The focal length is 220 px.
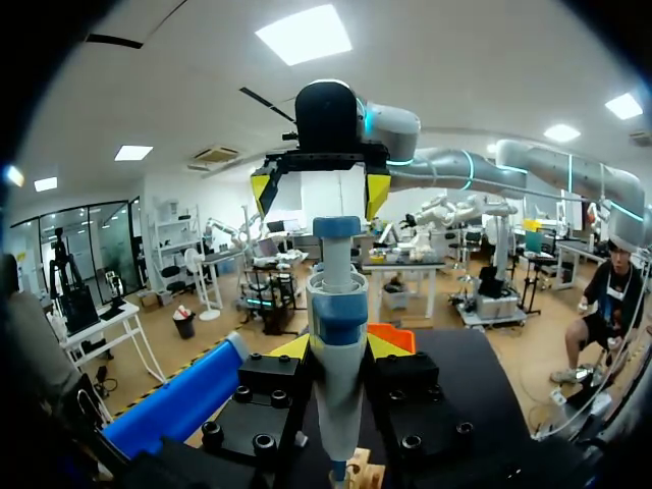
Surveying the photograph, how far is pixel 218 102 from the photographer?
1679 millimetres

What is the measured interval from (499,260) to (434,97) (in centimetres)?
211.0

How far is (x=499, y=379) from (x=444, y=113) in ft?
10.89

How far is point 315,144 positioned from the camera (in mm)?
220

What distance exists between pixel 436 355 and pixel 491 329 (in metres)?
1.76

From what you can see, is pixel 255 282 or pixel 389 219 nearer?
pixel 255 282

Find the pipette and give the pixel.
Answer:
(336, 306)

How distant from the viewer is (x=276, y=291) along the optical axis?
9.211 feet

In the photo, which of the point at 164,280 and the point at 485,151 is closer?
the point at 164,280

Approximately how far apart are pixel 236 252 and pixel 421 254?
8.778 feet

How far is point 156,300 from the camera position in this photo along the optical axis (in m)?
2.75

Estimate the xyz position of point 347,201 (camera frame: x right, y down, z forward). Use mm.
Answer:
(289, -1343, 5295)

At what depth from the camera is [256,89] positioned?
164.2cm

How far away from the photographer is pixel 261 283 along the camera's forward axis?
280.1cm

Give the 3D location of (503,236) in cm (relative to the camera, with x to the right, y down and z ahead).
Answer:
(184.5, -20.0, 186.0)

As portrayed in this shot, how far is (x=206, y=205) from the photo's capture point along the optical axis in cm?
454.9

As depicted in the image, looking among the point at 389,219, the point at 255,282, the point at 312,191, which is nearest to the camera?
the point at 255,282

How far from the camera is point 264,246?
7.514 feet
